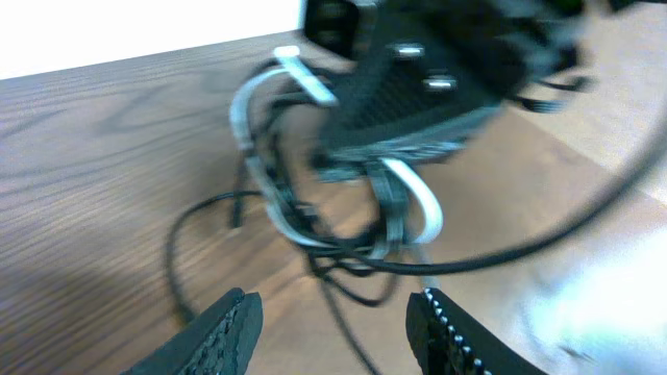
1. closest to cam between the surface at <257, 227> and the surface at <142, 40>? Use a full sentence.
In the comparison between the surface at <257, 227> and the surface at <142, 40>, the closer to the camera is the surface at <257, 227>.
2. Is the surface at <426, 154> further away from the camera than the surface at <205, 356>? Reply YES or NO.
YES.
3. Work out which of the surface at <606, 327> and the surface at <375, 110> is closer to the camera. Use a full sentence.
Weighing the surface at <606, 327> against the surface at <375, 110> for camera distance, the nearer is the surface at <375, 110>.
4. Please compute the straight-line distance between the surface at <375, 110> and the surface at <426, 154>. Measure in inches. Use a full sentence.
distance from the surface at <375, 110> to the surface at <426, 154> is roughly 1.3 inches
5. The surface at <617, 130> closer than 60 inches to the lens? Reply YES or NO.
YES.
